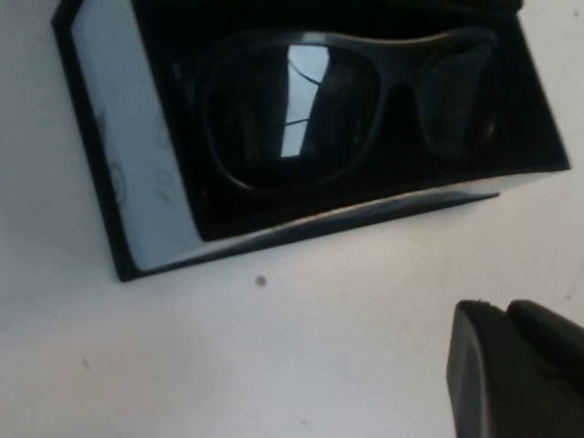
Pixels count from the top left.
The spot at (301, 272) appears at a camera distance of 15.0 centimeters.
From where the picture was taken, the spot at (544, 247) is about 22.0 centimeters away.
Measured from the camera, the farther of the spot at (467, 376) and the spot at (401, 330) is the spot at (401, 330).
